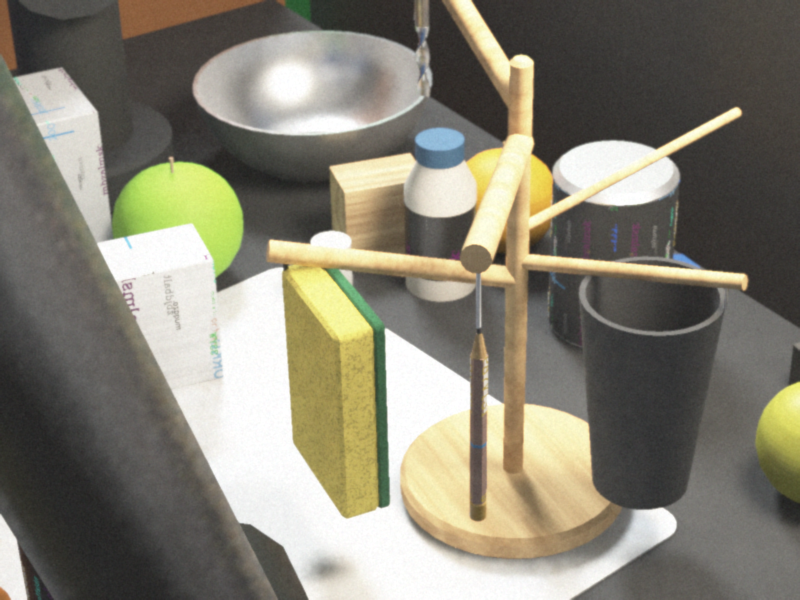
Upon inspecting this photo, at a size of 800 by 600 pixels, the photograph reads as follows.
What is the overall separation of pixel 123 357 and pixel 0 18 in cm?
91.3

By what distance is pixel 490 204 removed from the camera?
2.422 feet

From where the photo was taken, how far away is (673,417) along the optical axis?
83.3cm

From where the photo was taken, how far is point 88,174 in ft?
3.527

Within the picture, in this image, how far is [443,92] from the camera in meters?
1.426

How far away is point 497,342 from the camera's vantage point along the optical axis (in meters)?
1.063

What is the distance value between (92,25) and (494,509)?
0.461m

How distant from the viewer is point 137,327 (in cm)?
54.7

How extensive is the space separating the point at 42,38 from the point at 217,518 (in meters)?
0.647

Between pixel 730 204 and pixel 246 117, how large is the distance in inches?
14.32

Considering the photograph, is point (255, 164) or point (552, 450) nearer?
point (552, 450)

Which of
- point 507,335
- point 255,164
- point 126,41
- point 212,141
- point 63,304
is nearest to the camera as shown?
point 63,304

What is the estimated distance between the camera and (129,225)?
108.0cm

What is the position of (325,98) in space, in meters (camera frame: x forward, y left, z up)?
(1.312, 0.056, 0.152)

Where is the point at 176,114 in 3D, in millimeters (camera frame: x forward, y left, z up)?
(1333, 171, 142)

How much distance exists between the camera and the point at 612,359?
0.818m

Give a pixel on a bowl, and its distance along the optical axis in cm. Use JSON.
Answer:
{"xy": [311, 101], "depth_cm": 131.2}

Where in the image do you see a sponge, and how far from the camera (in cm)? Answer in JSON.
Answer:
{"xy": [337, 387], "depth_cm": 81.4}

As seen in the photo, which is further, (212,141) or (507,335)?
(212,141)
